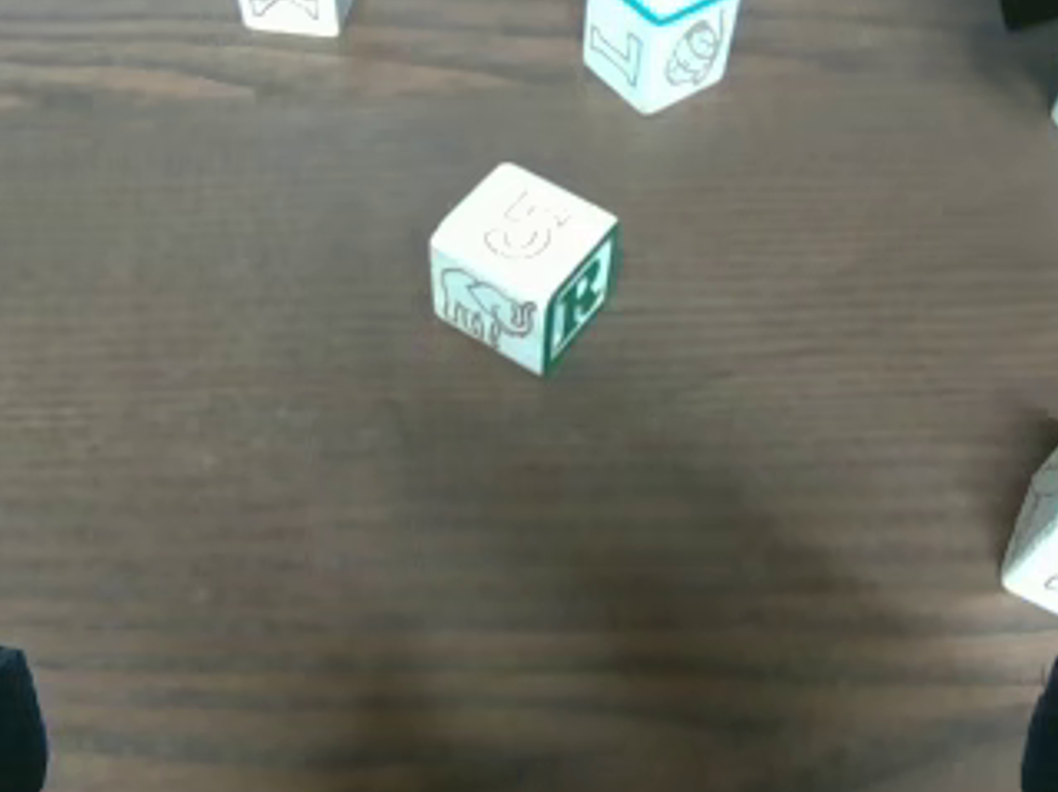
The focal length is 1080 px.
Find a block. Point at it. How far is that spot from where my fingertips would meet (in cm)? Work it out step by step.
Where the fingertips would meet: at (514, 707), depth: about 9.5 cm
Block: at (529, 243), depth: about 22.9 cm
Ahead = object depth - fingertip depth = 22.9 - 9.5 = 13.4 cm
Right of the fingertips: about 0.2 cm
Down from the fingertips: about -5.1 cm
Distance = sqrt(ahead^2 + right^2 + down^2) = sqrt(13.4^2 + 0.2^2 + (-5.1)^2) = 14.3 cm
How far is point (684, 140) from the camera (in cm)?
29.1
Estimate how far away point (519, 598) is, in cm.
21.4
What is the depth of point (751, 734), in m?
0.199
